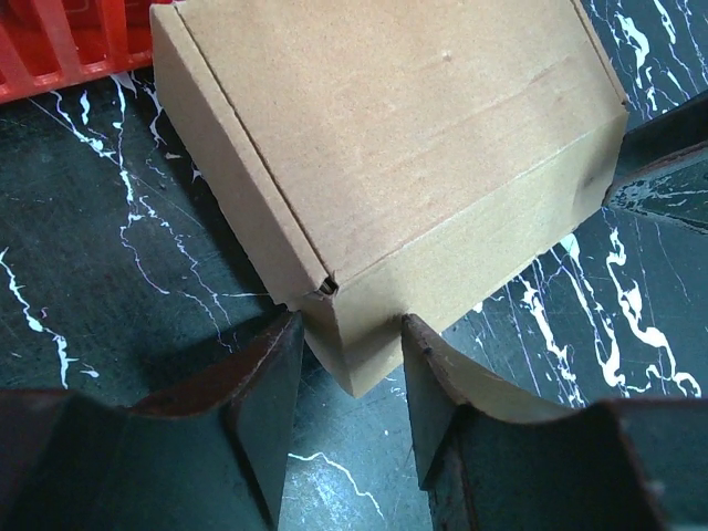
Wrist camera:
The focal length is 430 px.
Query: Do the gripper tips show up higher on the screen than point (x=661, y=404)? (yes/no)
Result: Yes.
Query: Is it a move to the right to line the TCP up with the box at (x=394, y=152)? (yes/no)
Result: Yes.
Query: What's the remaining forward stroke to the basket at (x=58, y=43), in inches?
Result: Approx. 1.6 in.
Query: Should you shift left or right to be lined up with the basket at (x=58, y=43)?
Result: Left.
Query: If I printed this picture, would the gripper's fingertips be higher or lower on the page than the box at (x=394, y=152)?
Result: Lower.
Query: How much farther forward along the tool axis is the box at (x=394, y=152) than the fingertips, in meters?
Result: Approx. 0.039 m.
